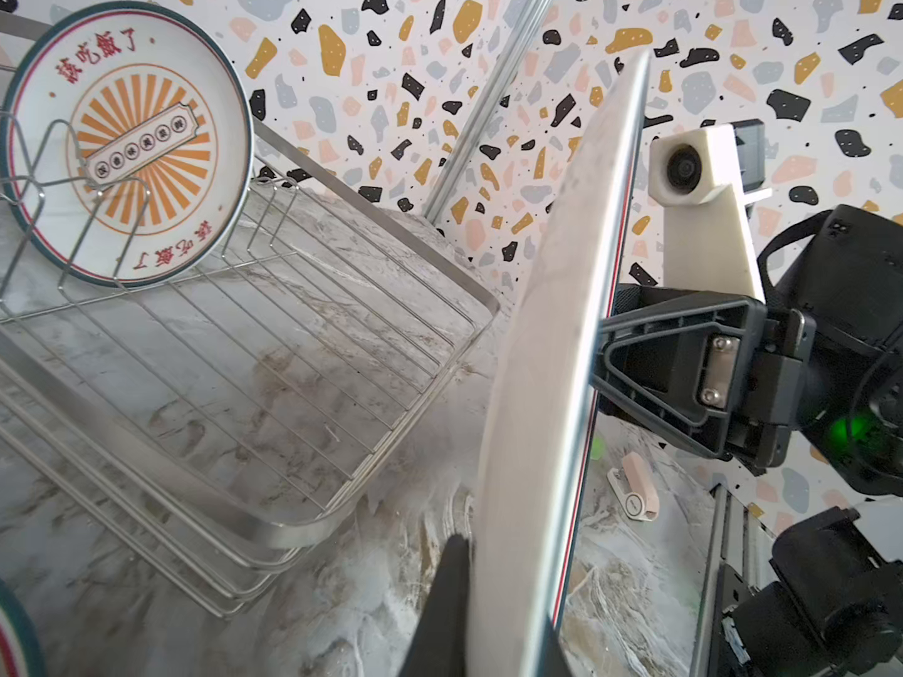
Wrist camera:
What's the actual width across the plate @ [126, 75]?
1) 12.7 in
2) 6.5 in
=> 2
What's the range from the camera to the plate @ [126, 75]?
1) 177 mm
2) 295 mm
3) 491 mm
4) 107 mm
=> 2
